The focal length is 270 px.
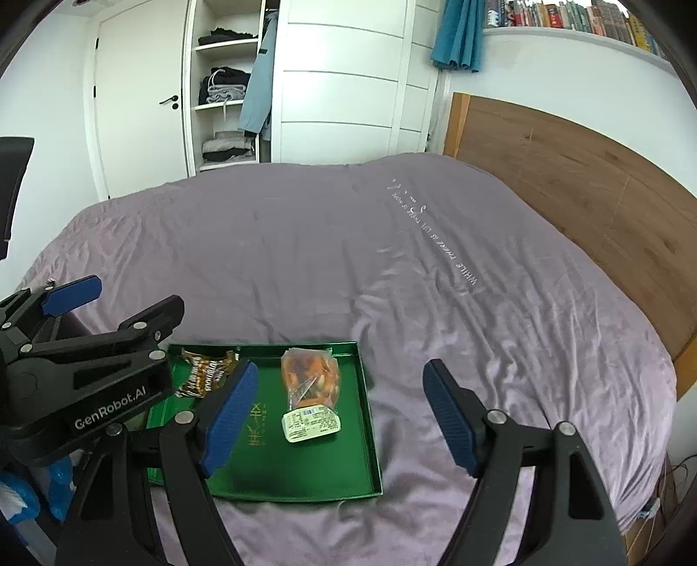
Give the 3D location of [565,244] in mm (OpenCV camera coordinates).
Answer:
(507, -108, 446)

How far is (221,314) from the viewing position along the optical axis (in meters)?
0.428

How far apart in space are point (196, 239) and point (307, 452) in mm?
541

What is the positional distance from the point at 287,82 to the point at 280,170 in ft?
1.849

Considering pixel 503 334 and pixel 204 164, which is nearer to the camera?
pixel 503 334

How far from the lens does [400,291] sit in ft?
1.599

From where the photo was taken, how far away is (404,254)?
588mm

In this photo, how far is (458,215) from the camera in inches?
25.85

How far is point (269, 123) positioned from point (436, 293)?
1.268m

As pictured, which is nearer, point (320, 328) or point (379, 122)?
point (320, 328)

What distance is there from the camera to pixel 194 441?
0.221 ft

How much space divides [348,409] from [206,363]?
20.2cm

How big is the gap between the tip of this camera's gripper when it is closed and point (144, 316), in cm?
10.6

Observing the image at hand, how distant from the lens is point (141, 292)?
44.0cm

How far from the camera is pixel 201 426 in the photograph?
7.0 centimetres

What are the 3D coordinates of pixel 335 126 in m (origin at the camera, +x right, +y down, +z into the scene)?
(-0.030, -0.896, 1.256)

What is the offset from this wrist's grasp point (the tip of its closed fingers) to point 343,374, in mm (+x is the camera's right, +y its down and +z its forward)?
(2, 82, 247)

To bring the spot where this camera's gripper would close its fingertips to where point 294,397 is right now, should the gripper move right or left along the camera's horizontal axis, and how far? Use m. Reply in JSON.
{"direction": "left", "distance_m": 0.057}

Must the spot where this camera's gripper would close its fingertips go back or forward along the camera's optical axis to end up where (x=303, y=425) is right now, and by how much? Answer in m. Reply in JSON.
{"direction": "forward", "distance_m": 0.159}

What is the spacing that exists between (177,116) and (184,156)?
0.340 metres

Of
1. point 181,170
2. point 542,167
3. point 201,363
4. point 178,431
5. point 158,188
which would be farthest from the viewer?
point 181,170

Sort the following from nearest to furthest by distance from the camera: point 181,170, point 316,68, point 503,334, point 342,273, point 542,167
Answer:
point 503,334, point 342,273, point 542,167, point 316,68, point 181,170

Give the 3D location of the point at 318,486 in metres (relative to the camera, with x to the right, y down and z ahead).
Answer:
(-0.027, 0.230, 0.258)

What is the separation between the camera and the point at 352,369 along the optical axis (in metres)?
0.381

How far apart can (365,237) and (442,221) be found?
0.226 m

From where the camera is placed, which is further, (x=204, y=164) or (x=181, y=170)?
(x=181, y=170)

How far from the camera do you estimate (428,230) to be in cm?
65.8
